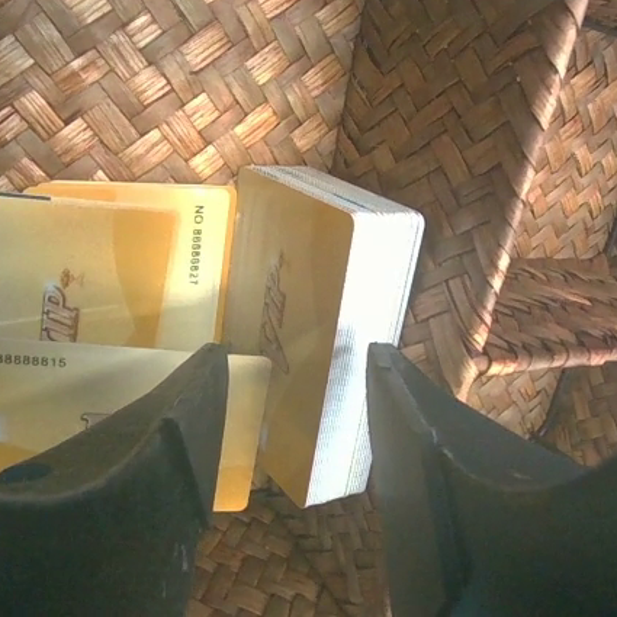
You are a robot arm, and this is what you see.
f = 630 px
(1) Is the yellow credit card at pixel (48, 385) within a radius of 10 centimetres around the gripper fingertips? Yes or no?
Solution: Yes
